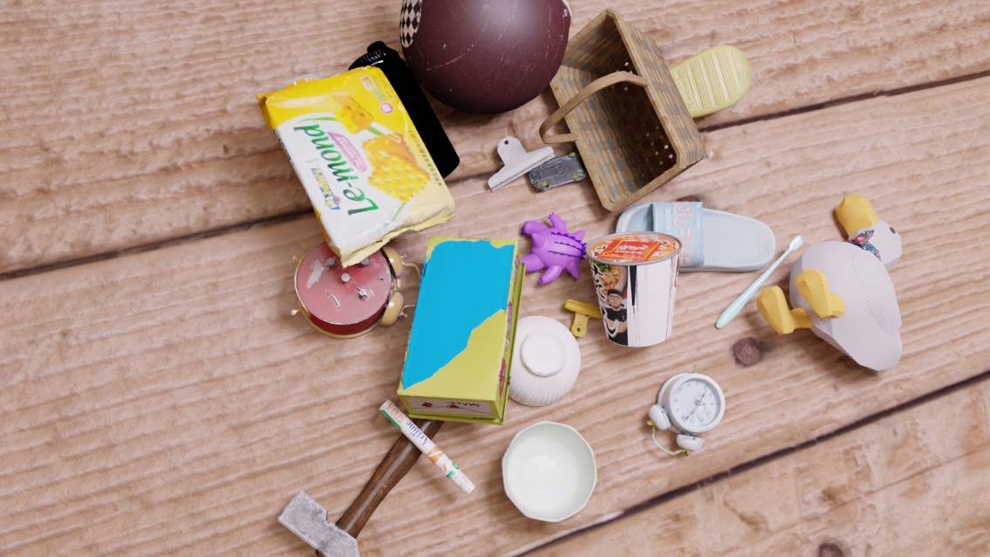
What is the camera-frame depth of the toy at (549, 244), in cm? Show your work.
Edge pixels: (552, 212), (552, 281)
Physical span parallel to the image plane ≈ 9.3 cm
Span in the image = 281 - 212 = 69 px
Focal length ≈ 800 px
Depth = focal length × physical span / span in the image = 800 × 9.3 / 69 = 107.8 cm
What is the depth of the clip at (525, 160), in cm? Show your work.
Edge pixels: (487, 185), (551, 147)
Physical span parallel to the image plane ≈ 10.3 cm
Span in the image = √((551 - 487)² + (185 - 147)²) = 74 px
Depth = focal length × physical span / span in the image = 800 × 10.3 / 74 = 111.4 cm
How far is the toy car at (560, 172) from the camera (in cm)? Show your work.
Edge pixels: (529, 180), (583, 164)
Physical span parallel to the image plane ≈ 8.0 cm
Span in the image = √((583 - 529)² + (180 - 164)²) = 56 px
Depth = focal length × physical span / span in the image = 800 × 8.0 / 56 = 114.3 cm
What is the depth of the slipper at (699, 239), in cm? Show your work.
Edge pixels: (615, 232), (774, 233)
Physical span parallel to the image plane ≈ 22.3 cm
Span in the image = √((774 - 615)² + (233 - 232)²) = 159 px
Depth = focal length × physical span / span in the image = 800 × 22.3 / 159 = 112.2 cm
